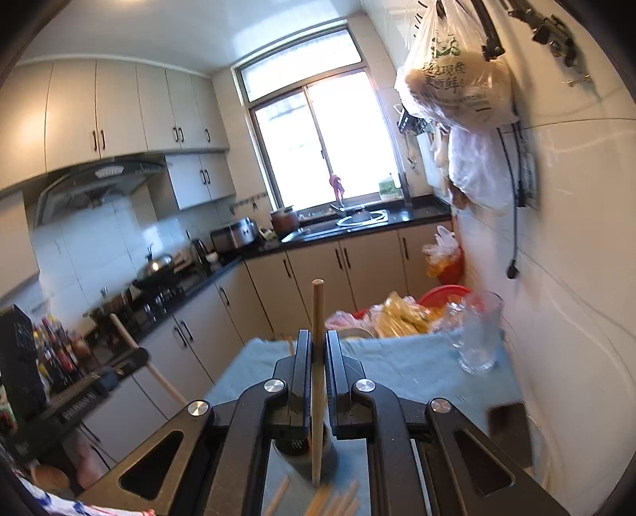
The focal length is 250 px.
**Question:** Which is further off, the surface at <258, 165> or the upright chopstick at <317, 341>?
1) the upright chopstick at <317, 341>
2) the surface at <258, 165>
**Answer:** 2

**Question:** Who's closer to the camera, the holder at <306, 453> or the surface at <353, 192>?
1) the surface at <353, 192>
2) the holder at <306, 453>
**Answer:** 2

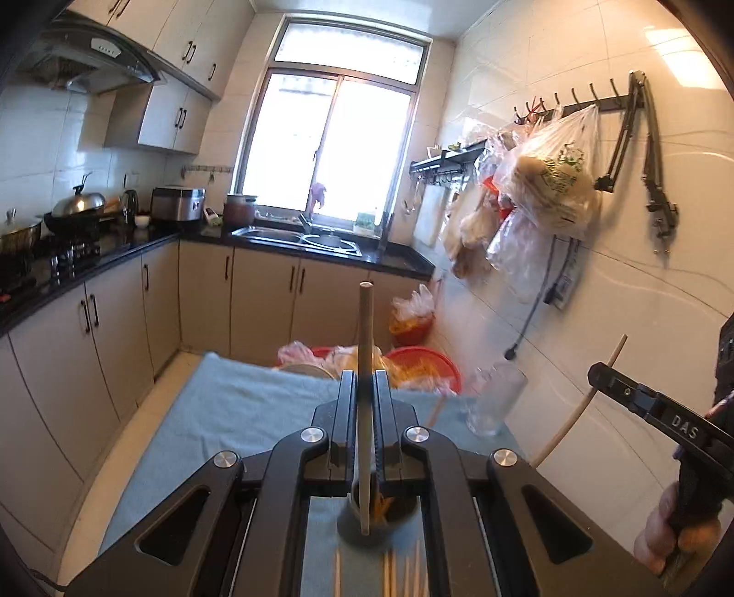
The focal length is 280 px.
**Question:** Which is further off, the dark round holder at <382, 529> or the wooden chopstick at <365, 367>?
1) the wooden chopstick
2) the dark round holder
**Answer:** 2

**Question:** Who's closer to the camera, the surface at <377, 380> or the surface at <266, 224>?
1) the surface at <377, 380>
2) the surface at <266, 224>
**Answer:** 1

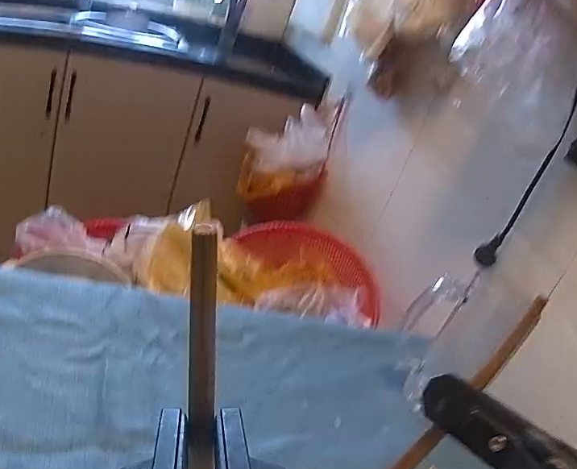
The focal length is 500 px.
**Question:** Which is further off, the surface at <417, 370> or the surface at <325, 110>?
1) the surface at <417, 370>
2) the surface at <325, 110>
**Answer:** 2

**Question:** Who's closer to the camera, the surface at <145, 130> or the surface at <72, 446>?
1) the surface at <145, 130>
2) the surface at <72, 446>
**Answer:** 2

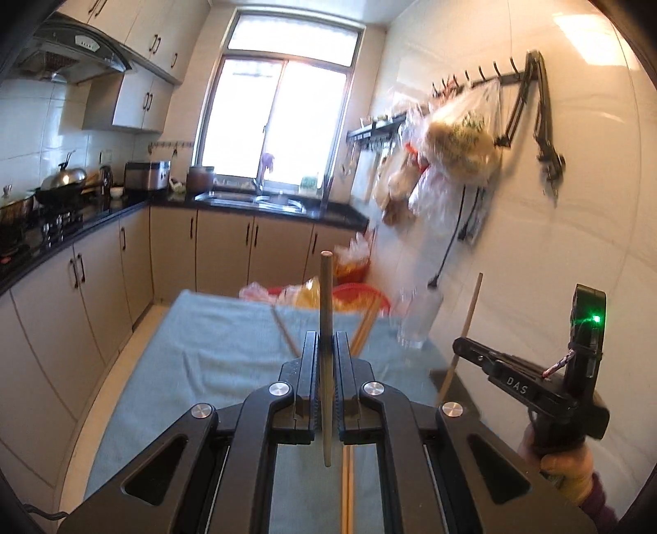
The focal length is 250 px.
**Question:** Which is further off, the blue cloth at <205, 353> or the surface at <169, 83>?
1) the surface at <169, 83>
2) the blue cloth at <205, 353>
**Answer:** 1

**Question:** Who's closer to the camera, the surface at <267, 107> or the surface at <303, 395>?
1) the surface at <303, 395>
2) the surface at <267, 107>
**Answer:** 1

